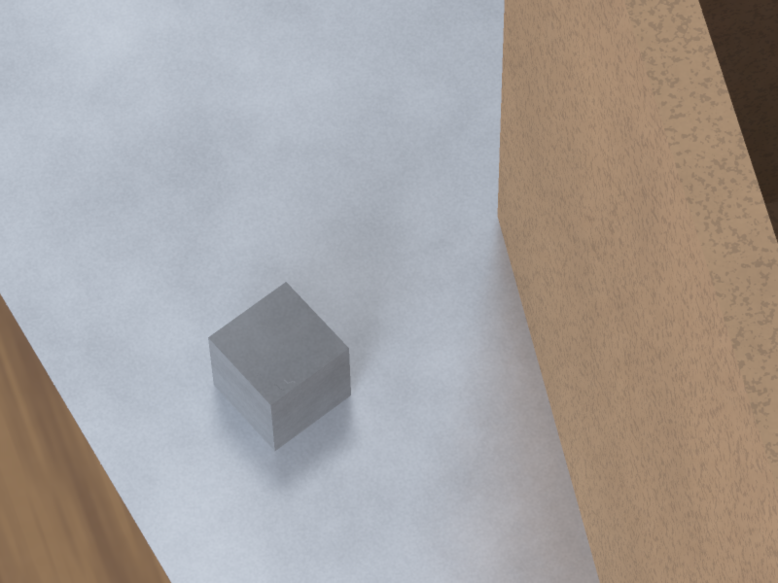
distance camera the cube located at column 280, row 365
I need it in millimeters.
Answer: 826
What's the 3D distance pixel column 584, row 483 to the cube located at column 280, row 365 in millimeters?
Answer: 79
What distance is there between pixel column 189, row 33 and pixel column 723, row 45 in millimeters?
Answer: 167
Can you tell how far pixel column 584, row 483 is from the camera in millimeters?
Answer: 816
how far pixel column 471, row 446 from pixel column 233, row 222
I need it in millimeters.
Answer: 89
